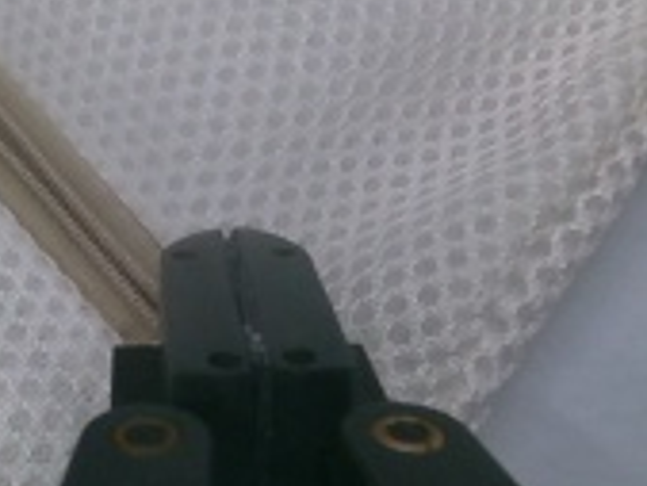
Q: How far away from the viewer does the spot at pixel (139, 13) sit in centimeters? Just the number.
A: 12.1
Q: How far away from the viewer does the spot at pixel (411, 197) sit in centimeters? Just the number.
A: 10.4
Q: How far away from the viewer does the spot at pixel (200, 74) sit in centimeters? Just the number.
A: 11.5
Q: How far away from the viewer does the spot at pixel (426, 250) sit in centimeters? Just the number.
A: 9.9
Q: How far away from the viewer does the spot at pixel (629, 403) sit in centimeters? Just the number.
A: 12.1
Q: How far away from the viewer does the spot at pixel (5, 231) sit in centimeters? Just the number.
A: 9.4
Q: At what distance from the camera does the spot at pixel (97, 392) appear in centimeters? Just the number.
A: 8.9
